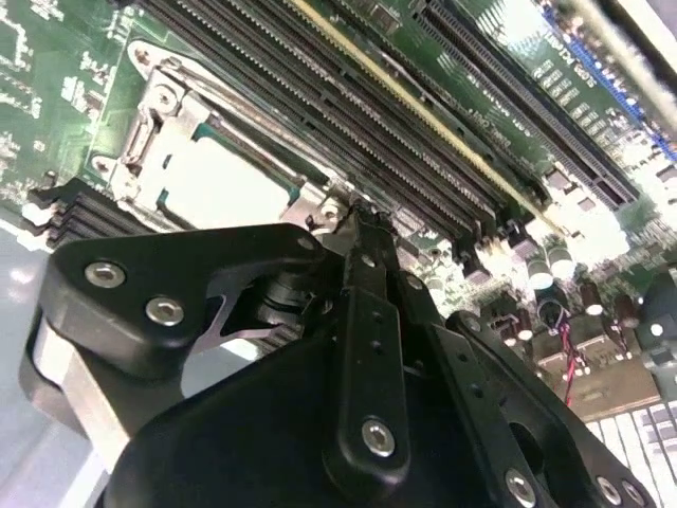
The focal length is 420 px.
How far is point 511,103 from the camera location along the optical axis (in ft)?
0.379

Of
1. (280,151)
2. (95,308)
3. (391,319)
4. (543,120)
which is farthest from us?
(280,151)

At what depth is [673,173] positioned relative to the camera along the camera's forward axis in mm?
129

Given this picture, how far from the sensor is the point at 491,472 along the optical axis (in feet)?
0.208

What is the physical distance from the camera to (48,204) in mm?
170

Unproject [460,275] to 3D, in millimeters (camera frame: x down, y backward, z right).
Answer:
(10, -176, 52)

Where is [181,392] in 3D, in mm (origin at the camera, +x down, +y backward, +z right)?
(24, -71, -26)

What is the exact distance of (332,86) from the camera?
0.422 ft

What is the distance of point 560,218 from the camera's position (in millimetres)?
147

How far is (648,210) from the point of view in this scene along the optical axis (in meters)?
0.140

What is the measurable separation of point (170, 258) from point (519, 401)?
0.083m

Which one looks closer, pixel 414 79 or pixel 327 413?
pixel 327 413

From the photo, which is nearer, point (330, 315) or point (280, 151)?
point (330, 315)

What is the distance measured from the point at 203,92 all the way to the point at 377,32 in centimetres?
5.9

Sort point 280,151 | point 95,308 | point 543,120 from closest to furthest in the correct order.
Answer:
point 95,308
point 543,120
point 280,151

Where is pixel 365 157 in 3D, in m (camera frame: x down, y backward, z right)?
(-0.032, -0.143, 0.010)

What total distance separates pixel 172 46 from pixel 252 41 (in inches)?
1.08

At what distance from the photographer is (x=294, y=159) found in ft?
0.487

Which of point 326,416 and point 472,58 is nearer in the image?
point 326,416

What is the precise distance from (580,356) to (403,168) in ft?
0.360

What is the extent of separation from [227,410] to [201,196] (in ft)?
0.373

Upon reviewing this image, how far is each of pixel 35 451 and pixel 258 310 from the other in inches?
5.02

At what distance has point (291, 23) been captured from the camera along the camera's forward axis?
11.8 cm
